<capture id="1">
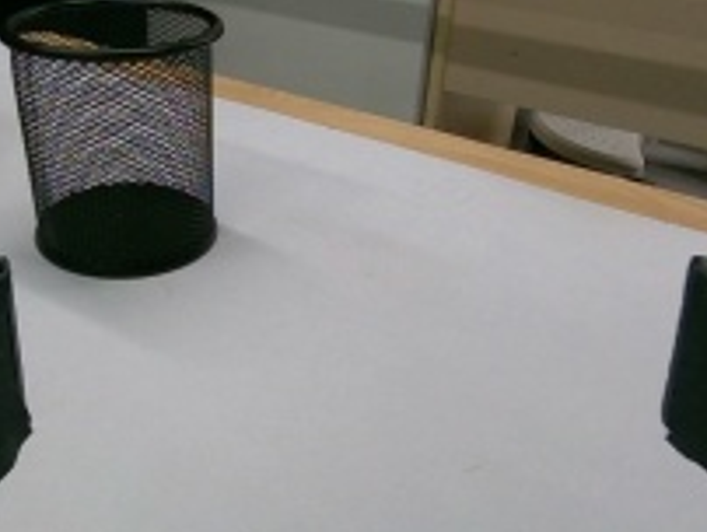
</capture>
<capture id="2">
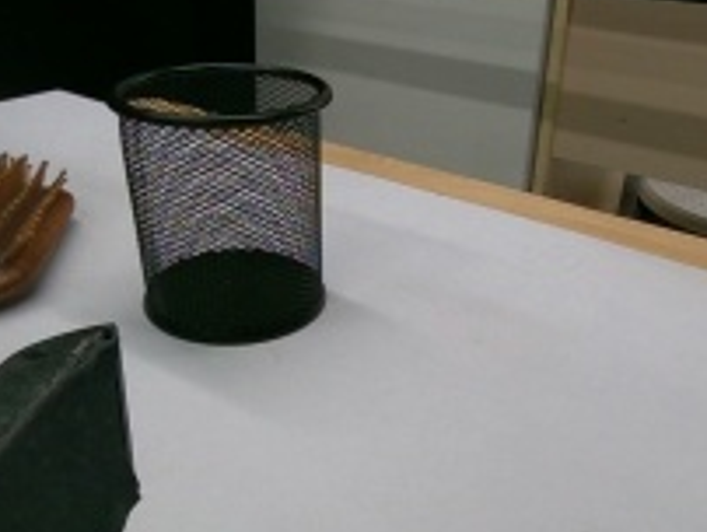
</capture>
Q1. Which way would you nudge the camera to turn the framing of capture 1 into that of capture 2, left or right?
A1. Left.

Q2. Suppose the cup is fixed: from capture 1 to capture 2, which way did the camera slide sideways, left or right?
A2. Left.

